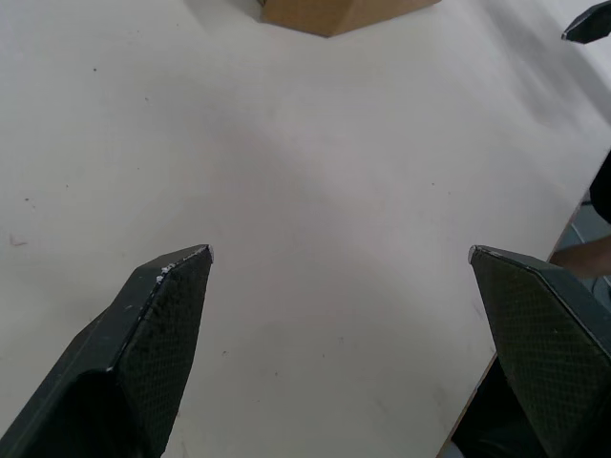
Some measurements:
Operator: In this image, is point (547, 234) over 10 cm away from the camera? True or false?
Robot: True.
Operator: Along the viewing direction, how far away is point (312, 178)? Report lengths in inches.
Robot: 6.9 in or so.
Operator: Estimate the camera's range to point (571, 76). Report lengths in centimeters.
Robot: I'd estimate 35.7 cm.
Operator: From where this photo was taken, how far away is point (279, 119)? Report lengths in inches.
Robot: Depth: 6.9 in.
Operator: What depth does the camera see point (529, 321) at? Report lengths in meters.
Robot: The depth is 0.074 m.
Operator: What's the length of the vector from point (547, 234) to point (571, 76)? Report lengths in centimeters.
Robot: My estimate is 20.4 cm.
